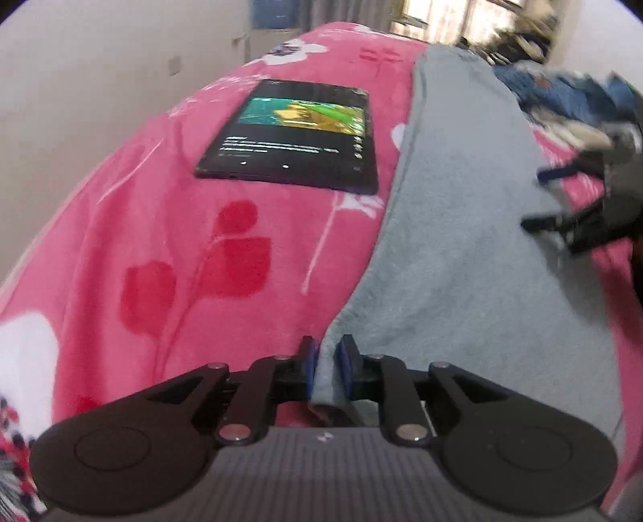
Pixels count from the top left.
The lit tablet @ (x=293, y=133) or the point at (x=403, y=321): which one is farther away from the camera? The lit tablet @ (x=293, y=133)
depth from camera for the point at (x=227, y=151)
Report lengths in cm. 23.3 centimetres
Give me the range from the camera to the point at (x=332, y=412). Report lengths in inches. 5.2 inches
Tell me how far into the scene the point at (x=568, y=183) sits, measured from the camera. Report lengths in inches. 12.3 inches
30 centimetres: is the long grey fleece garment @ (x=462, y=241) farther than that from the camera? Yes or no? No
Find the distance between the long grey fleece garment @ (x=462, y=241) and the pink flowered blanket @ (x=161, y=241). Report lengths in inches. 8.3 inches
